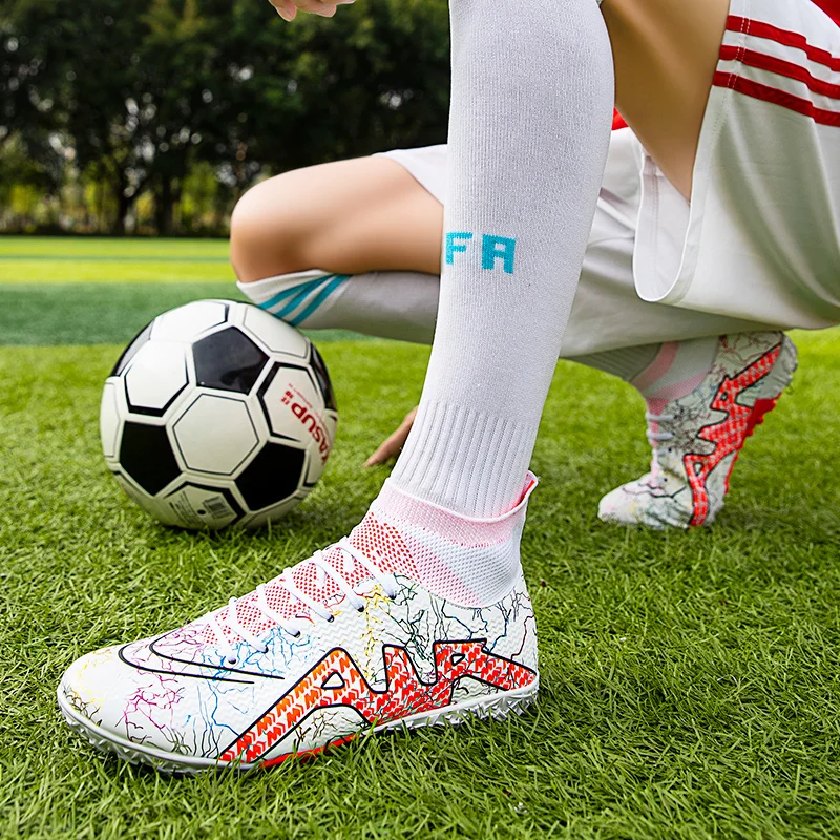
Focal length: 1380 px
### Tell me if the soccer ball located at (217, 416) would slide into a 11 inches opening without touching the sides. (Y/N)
Y.

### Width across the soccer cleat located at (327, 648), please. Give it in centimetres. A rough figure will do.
Best guess: 11 centimetres.

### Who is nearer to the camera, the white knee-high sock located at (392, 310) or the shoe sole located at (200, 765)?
The shoe sole, it seems.

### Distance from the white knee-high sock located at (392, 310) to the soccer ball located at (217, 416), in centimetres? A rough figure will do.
Just about 20 centimetres.

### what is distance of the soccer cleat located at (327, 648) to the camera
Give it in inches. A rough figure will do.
I'd say 33 inches.

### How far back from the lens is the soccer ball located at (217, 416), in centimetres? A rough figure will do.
Somewhere near 120 centimetres.

